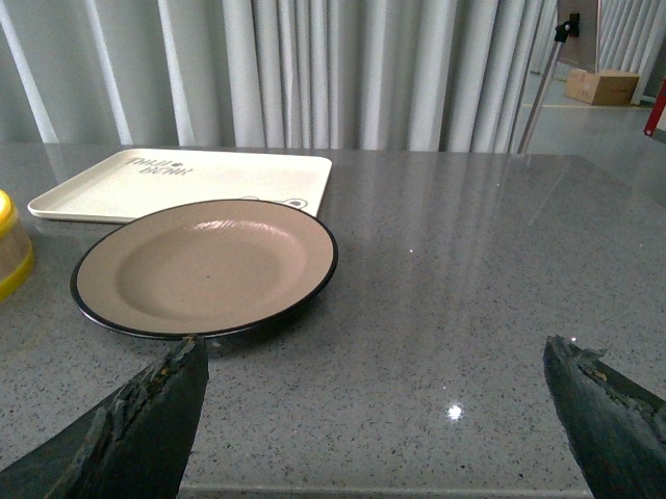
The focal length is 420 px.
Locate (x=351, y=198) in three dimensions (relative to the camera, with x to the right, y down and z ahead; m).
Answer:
(0.026, -0.082, 0.604)

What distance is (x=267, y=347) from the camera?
33.3cm

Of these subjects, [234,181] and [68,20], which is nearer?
[234,181]

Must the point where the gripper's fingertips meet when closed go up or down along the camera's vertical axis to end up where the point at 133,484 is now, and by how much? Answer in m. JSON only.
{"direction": "down", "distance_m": 0.017}

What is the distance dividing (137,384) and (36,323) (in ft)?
1.161

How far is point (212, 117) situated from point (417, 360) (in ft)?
2.180

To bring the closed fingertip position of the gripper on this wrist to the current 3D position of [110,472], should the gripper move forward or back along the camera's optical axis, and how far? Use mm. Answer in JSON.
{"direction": "back", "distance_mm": 36}

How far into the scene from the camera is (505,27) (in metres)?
0.689

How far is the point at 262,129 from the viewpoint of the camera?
0.796 m

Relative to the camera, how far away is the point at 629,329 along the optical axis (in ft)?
1.178

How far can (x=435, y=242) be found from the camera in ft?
1.605

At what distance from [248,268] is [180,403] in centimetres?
32.2

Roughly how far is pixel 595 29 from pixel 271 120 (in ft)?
2.630

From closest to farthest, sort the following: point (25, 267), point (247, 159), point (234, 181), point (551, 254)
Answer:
point (25, 267) → point (551, 254) → point (234, 181) → point (247, 159)

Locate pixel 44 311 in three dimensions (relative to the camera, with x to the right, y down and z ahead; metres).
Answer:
(-0.260, 0.051, 0.369)

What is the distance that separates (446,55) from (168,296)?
62.4cm

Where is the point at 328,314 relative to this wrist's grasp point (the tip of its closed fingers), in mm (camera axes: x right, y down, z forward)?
(-12, 31, 271)

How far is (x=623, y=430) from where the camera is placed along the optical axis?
7.5cm

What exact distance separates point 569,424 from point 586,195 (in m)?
0.644

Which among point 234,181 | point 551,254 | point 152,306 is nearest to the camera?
point 152,306

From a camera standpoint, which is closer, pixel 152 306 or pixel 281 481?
pixel 281 481

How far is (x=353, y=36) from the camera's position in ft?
2.383

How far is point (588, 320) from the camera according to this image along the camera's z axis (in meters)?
0.368

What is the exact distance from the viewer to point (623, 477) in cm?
7.6

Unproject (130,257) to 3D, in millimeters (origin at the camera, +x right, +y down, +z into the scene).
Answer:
(-188, 2, 382)

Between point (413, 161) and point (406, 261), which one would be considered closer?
point (406, 261)

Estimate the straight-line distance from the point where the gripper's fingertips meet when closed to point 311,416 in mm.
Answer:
197
